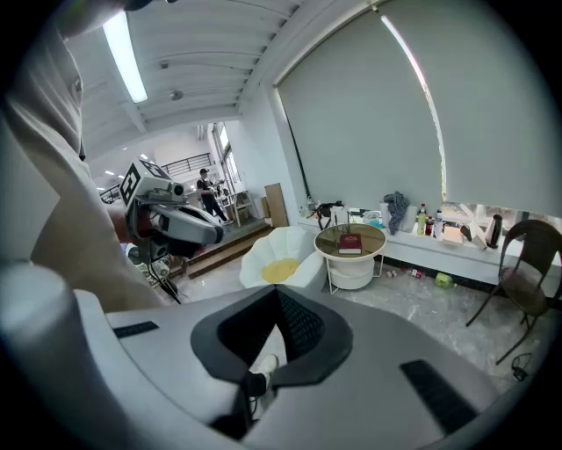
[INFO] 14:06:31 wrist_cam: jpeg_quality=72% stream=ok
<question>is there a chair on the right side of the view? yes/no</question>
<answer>Yes, a brown one</answer>
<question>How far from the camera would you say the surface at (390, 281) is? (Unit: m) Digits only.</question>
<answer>0.95</answer>
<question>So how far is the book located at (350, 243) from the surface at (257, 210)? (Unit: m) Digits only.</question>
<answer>2.49</answer>
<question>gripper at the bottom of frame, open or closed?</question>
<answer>It looks open</answer>
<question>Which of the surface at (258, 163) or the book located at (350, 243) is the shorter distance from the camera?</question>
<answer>book located at (350, 243)</answer>
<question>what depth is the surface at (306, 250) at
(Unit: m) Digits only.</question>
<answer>1.37</answer>
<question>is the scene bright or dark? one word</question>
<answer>Bright</answer>
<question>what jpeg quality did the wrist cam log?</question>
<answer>72%</answer>
